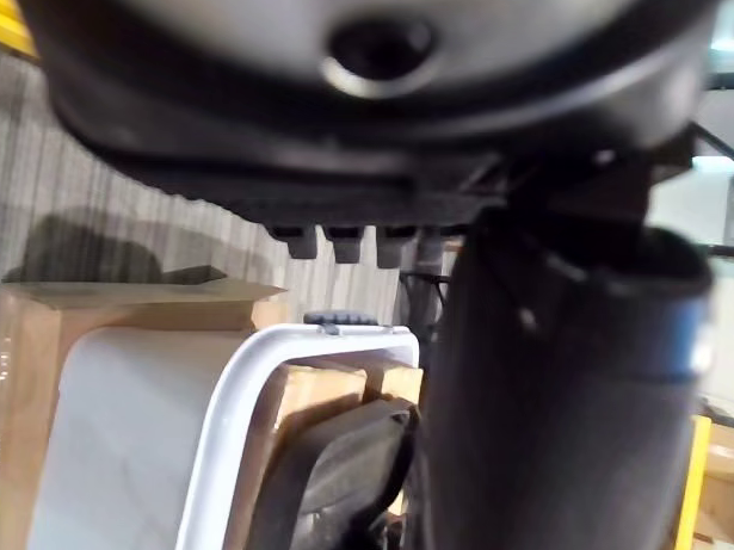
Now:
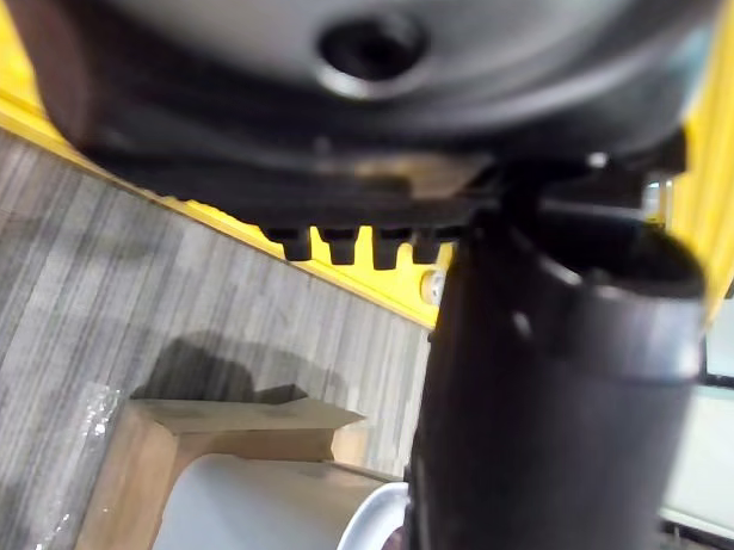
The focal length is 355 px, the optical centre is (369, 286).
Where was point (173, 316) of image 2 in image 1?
[35, 189]
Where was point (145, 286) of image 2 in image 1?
out of view
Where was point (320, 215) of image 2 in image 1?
on the gripper
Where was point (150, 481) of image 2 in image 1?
[45, 361]
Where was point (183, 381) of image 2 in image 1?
[68, 263]
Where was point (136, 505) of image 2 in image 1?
[37, 385]
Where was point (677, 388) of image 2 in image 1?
on the gripper
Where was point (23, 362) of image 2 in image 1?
out of view
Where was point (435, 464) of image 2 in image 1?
on the gripper
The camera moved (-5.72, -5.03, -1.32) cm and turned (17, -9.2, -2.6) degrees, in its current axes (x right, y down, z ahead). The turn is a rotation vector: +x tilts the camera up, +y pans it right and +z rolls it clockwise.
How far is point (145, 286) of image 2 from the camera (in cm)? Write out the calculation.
Match in image 1: out of view, so can't triangulate
Depth ≈ 61.5 cm
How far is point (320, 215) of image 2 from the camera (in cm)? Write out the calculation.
Match in image 1: it moves with the camera, so can't triangulate
Depth ≈ 8.2 cm
